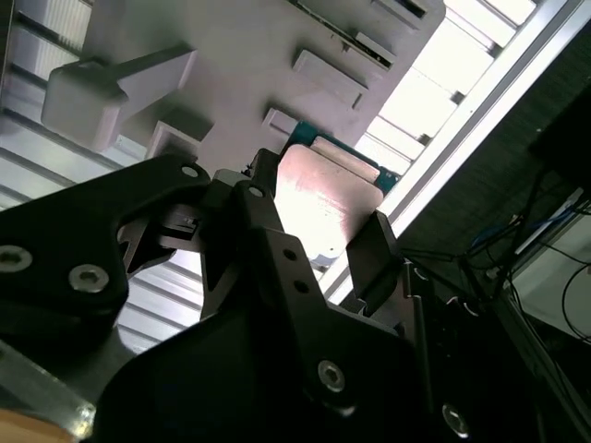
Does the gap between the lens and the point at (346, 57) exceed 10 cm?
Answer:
yes
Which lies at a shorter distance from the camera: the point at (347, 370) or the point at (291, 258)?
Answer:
the point at (347, 370)
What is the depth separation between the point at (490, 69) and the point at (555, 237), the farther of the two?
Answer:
87.1 cm
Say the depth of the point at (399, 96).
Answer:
28.3 cm
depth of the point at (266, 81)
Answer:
27.7 cm
